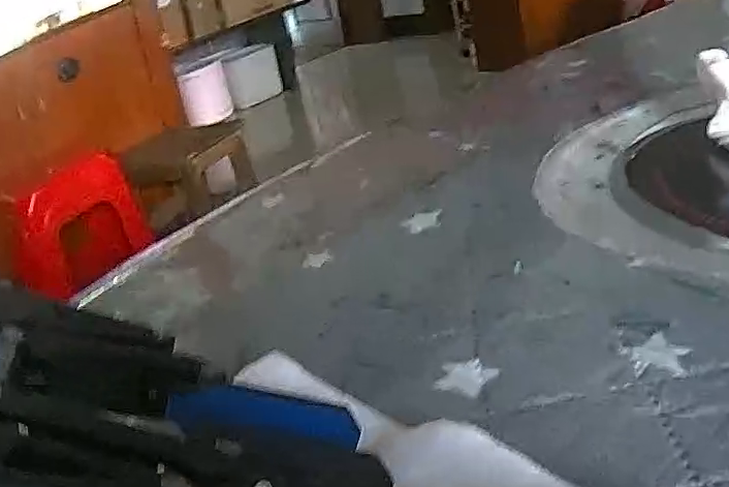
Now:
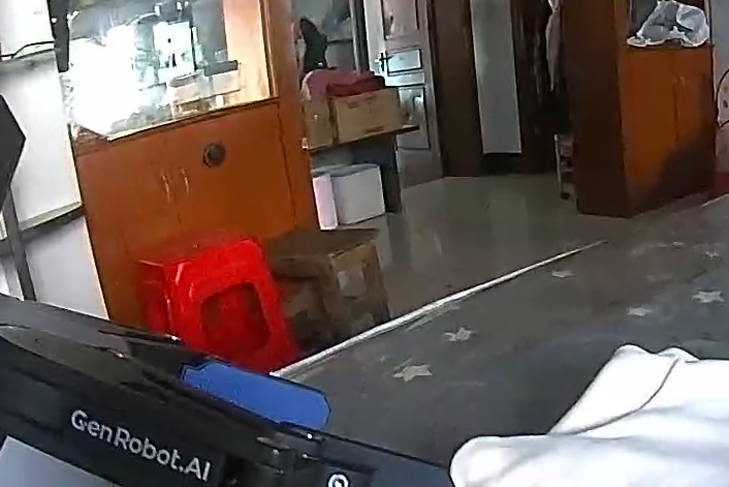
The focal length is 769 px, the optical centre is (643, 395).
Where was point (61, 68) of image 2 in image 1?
out of view
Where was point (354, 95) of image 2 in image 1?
out of view
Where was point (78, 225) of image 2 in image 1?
out of view
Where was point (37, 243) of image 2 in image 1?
out of view
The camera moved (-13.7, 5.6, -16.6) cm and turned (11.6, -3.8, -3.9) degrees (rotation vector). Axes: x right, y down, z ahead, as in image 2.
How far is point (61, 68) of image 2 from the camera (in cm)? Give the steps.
Same point in image 1: out of view, so can't triangulate
Estimated depth ≈ 141.4 cm
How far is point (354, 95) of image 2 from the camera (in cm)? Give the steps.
Same point in image 1: out of view, so can't triangulate
Estimated depth ≈ 383.6 cm
